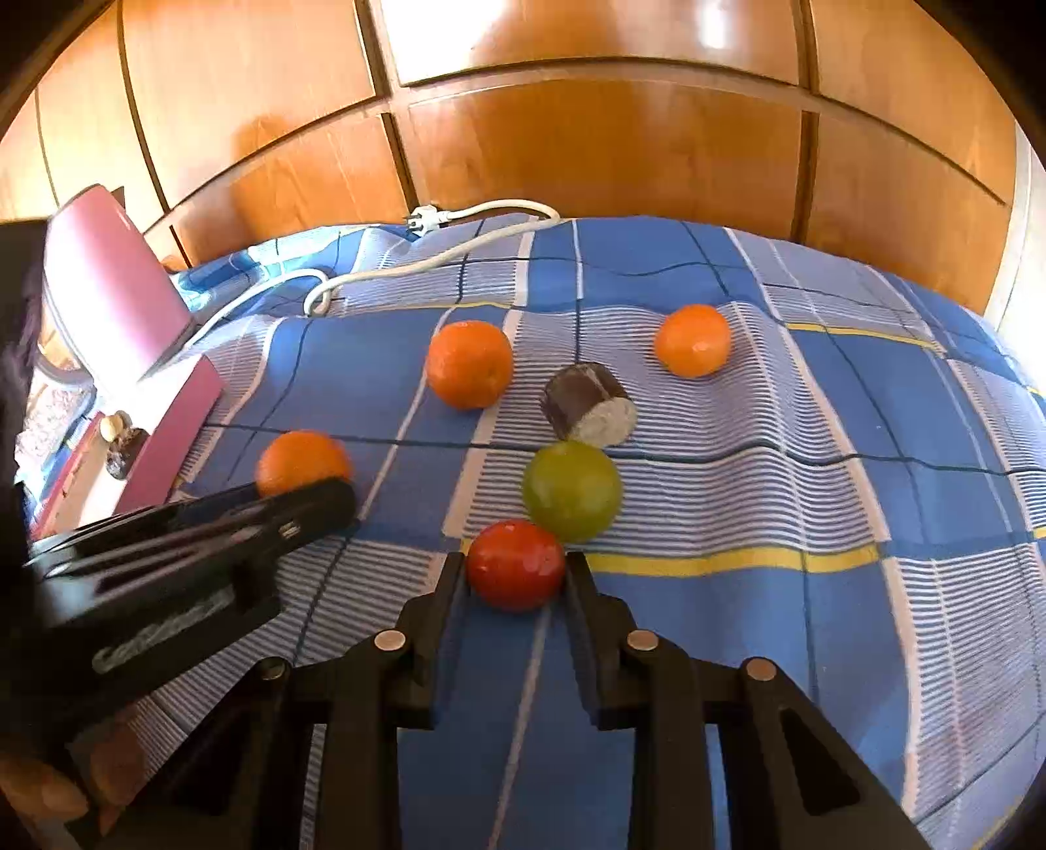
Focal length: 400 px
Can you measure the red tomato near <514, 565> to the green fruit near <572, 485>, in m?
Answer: roughly 0.030m
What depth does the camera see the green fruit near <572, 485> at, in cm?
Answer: It's roughly 11.9cm from the lens.
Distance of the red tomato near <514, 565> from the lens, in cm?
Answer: Approximately 10.6cm.
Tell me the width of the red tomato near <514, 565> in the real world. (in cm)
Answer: Around 2.8cm, I'd say.
